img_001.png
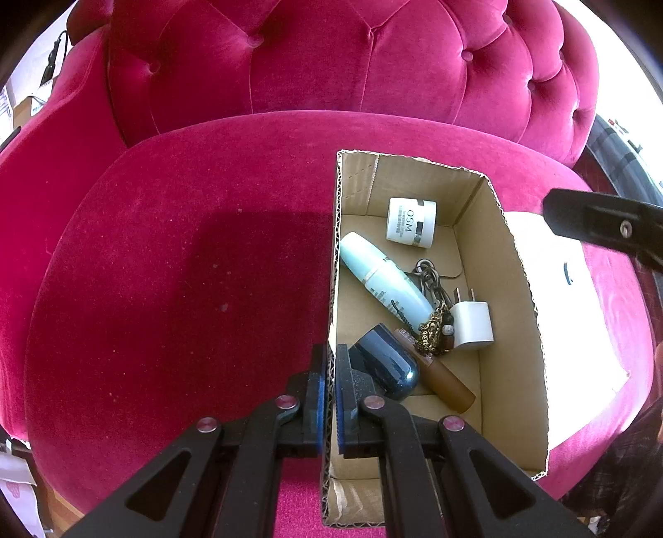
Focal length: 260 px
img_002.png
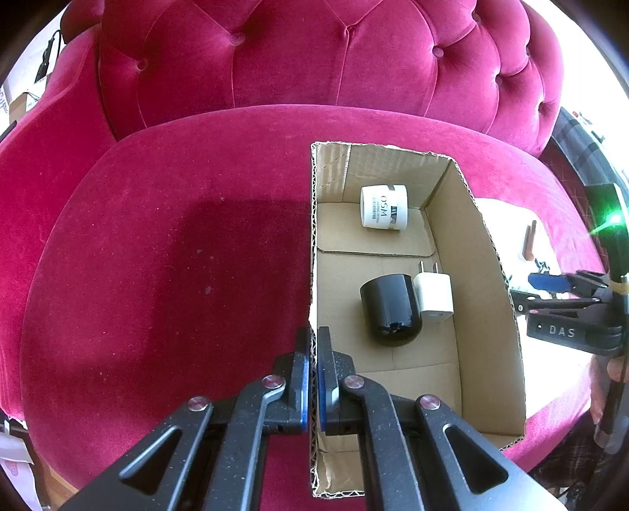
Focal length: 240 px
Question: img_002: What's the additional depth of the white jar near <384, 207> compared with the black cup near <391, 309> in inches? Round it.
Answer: 2

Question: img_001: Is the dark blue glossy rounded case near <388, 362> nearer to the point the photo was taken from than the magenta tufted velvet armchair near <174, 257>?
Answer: yes

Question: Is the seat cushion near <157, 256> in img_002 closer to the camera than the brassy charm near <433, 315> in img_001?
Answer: no

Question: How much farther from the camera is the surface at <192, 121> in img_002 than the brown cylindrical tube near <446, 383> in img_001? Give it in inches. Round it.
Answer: 7

